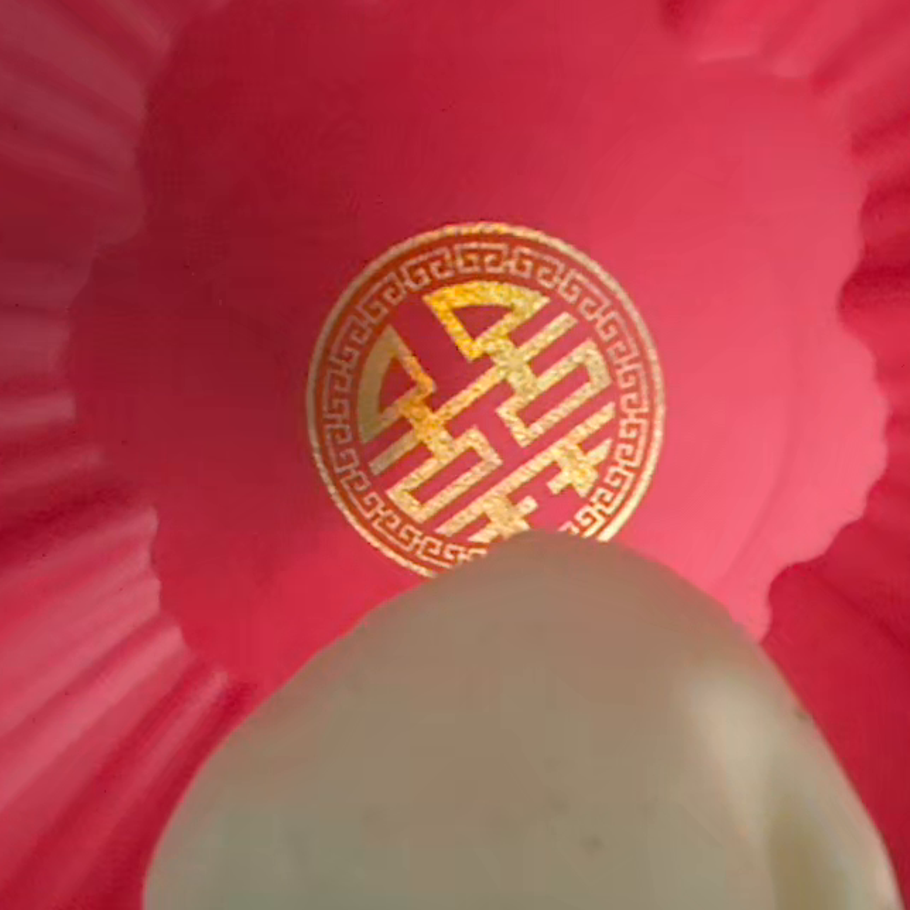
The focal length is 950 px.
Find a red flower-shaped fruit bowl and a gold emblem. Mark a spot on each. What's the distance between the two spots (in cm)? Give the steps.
Red flower-shaped fruit bowl: at (154, 130), depth: about 14.2 cm
Gold emblem: at (483, 365), depth: about 15.7 cm
Difference in the image plane: about 5.7 cm
Depth difference = 15.7 - 14.2 = 1.5 cm
Distance = sqrt(difference in the image plane^2 + depth difference^2) = sqrt(5.7^2 + 1.5^2) = 5.9 cm
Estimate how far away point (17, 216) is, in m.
0.139
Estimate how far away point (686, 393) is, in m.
0.160
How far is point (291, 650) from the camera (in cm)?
17.7
